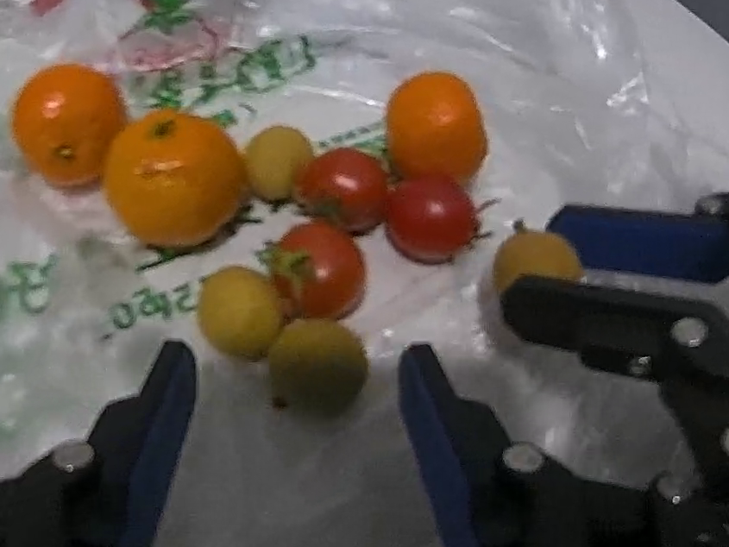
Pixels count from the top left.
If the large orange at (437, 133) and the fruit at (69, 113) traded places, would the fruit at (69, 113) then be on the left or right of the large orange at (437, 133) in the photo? right
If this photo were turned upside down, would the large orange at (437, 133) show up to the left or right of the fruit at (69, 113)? left
